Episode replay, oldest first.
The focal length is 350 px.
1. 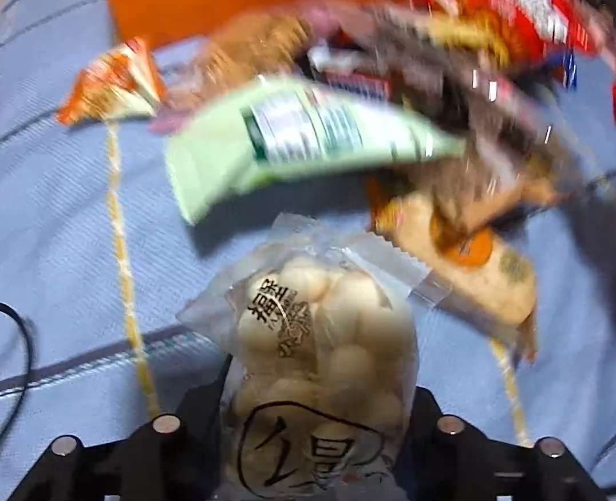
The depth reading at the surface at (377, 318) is 8.0 cm.
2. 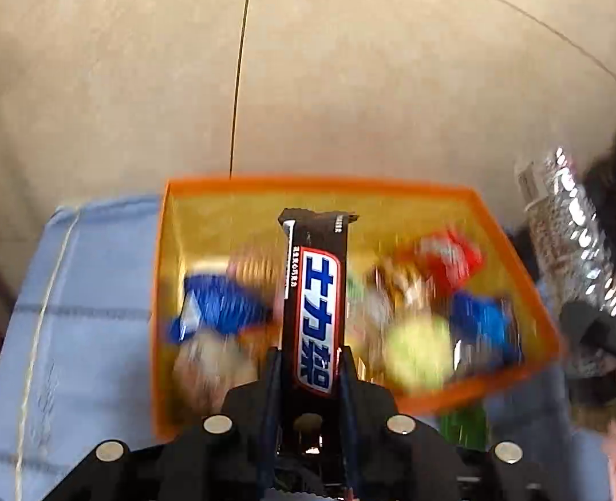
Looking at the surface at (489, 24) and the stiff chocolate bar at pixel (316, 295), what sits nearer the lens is the stiff chocolate bar at pixel (316, 295).
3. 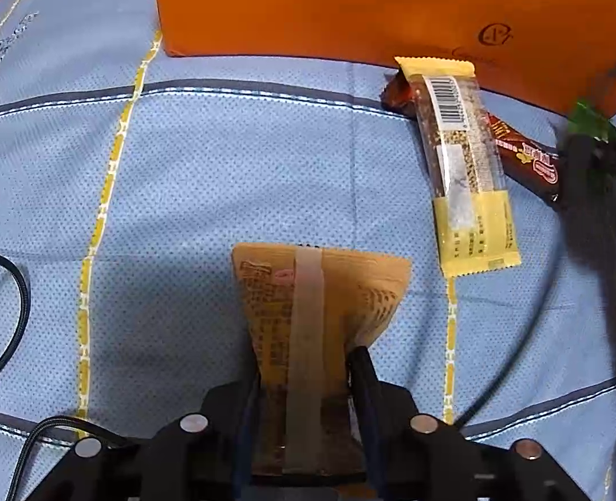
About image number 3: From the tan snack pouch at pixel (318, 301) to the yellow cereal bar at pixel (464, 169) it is 9.1 cm.
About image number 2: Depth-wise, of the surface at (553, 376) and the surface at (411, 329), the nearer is the surface at (411, 329).
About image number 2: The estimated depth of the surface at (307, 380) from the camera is 10.1 cm.
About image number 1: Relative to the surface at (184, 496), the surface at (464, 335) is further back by 8.6 cm.
